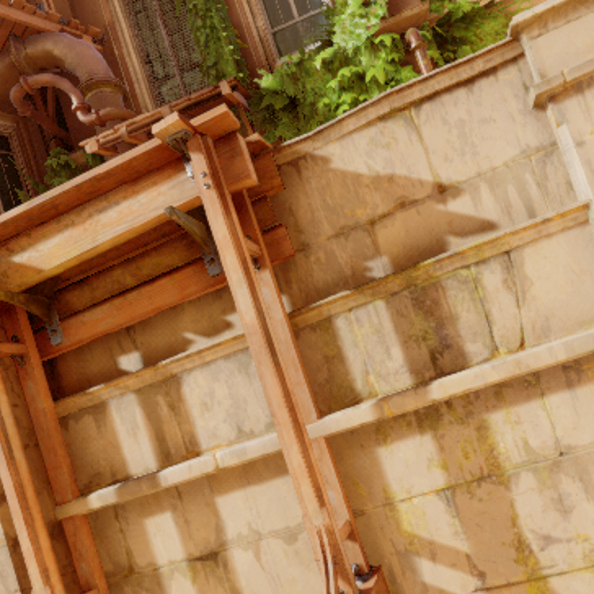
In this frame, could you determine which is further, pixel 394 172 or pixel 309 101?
pixel 309 101

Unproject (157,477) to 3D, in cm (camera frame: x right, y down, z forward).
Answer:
(-87, 114, 321)

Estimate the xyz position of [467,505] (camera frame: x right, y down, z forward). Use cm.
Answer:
(97, 119, 277)

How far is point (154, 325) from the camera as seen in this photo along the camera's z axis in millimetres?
3555

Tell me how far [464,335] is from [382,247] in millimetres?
714

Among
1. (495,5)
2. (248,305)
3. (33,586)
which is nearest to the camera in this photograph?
(248,305)

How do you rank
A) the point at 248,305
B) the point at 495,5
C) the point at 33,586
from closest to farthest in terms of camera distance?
1. the point at 248,305
2. the point at 33,586
3. the point at 495,5

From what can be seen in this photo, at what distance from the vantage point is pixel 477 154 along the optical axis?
3067 mm

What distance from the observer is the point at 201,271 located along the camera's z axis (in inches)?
134

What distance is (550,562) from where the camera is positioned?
2592mm

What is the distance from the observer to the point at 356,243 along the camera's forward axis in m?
3.21

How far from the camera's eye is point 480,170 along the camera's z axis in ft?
10.00

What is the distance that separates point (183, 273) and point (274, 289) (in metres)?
0.67

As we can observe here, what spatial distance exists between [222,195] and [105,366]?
1533 mm

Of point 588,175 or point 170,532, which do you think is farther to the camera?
point 170,532

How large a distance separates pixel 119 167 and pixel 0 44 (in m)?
7.92

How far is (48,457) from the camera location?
11.4 ft

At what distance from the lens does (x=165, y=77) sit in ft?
32.8

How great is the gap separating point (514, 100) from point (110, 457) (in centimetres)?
333

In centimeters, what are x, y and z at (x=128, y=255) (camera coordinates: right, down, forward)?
(-110, -24, 361)

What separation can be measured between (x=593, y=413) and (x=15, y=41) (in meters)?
9.84

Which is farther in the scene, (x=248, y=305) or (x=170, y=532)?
(x=170, y=532)

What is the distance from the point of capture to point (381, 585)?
2821mm
